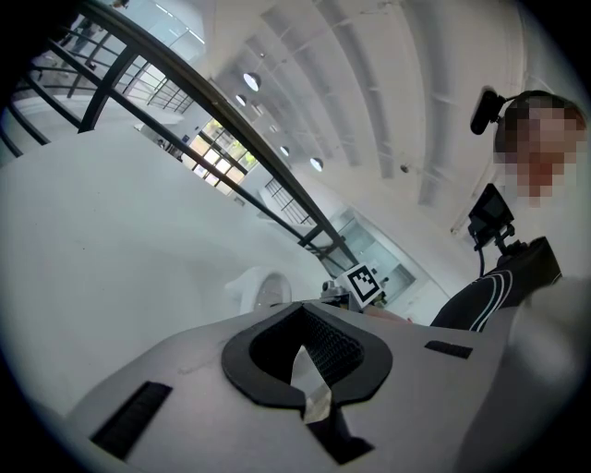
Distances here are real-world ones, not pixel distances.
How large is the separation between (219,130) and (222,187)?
3.14 metres

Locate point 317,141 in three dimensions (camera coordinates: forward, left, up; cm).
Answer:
(569.9, -84.0, 437.1)

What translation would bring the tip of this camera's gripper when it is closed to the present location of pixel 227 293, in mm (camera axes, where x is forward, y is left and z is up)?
(115, 136, -49)

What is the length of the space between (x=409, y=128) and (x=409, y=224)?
2.64 meters

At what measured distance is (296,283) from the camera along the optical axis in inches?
19.71

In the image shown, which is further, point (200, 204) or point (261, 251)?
point (261, 251)

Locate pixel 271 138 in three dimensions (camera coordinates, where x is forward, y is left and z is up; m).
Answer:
(6.343, 1.407, 5.135)

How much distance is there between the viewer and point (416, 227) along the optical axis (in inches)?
134.63

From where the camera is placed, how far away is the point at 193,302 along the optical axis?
0.524 ft

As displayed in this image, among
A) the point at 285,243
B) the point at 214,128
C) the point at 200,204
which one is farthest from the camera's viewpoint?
the point at 214,128

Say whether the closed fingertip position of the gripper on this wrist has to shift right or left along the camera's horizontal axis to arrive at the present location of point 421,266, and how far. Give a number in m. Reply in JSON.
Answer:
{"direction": "right", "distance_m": 3.284}

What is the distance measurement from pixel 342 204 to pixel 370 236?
6.703ft

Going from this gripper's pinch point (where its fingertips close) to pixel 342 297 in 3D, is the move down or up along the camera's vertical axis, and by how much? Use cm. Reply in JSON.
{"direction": "down", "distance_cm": 5.5}

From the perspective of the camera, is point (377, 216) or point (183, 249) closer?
point (183, 249)

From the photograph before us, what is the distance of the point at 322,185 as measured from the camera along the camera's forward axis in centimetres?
629.1

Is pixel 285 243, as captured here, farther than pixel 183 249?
Yes

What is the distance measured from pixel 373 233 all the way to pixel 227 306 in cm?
649.0

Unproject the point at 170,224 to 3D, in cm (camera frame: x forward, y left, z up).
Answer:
(20.7, 24.1, 2.1)

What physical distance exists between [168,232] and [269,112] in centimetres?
763.9

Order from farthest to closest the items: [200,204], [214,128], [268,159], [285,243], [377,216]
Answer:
[214,128] → [377,216] → [285,243] → [268,159] → [200,204]

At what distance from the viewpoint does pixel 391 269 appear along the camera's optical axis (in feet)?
16.63

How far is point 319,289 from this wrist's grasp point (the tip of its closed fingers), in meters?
0.58

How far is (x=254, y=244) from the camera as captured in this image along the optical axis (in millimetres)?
447

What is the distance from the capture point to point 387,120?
2614 millimetres

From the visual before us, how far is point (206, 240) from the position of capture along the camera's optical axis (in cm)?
26.7

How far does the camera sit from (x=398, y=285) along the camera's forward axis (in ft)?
16.43

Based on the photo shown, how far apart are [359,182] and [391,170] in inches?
54.12
